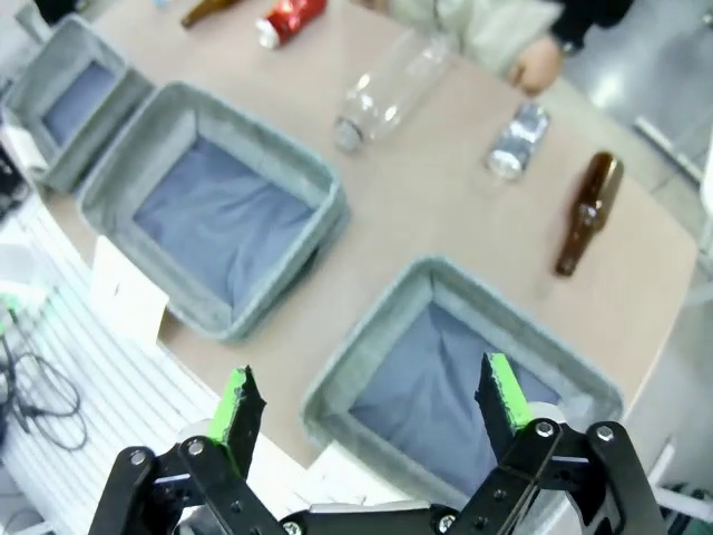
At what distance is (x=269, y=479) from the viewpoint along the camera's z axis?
564 millimetres

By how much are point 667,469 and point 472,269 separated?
4.469 ft

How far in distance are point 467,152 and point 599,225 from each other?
202 millimetres

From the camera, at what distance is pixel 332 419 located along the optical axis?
436mm

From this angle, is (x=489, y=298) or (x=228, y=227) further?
(x=228, y=227)

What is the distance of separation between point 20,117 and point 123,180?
37.0 centimetres

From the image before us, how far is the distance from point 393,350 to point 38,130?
2.370 ft

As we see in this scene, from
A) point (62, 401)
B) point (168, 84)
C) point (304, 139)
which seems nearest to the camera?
point (168, 84)

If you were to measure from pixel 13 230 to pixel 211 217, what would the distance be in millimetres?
585

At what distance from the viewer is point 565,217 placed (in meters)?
0.495

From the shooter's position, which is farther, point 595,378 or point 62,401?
point 62,401

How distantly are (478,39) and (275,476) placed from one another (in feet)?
2.576

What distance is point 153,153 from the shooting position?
0.498 m

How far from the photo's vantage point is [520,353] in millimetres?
438

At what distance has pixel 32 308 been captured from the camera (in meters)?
0.615

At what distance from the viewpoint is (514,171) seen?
479 mm

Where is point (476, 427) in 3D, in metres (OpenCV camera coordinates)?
(0.139, 0.177, 0.437)

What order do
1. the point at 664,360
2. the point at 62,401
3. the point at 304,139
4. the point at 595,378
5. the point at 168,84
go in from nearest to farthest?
the point at 595,378
the point at 168,84
the point at 304,139
the point at 62,401
the point at 664,360

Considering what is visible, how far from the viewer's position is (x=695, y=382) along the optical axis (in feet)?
3.655

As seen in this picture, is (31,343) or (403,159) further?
(31,343)

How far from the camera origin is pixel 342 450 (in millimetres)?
378

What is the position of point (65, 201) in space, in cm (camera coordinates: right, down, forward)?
(-46.0, -11.6, 51.8)

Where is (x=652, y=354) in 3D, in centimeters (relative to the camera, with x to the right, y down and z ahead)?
(41.0, 11.1, 45.2)
